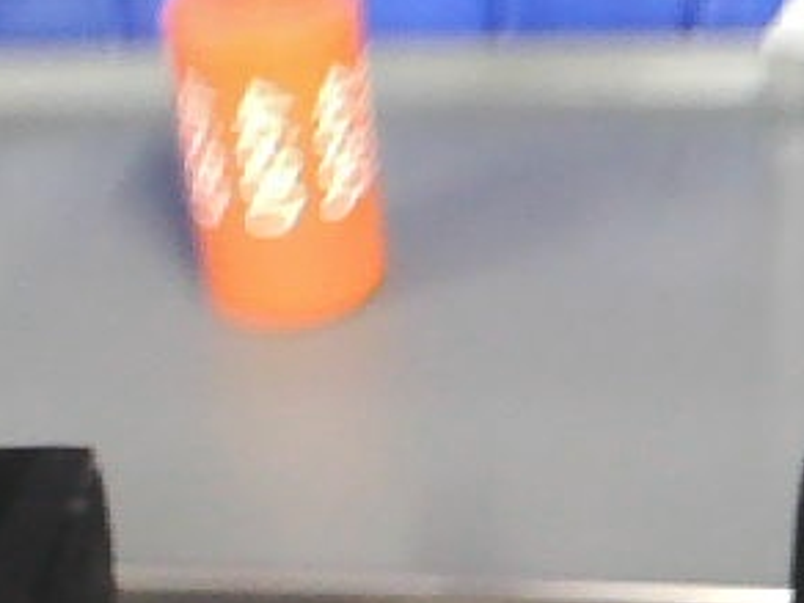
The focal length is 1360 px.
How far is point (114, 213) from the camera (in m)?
0.408
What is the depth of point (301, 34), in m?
0.321
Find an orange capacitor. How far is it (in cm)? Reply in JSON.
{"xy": [262, 31], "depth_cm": 31.7}
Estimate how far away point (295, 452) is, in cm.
30.8
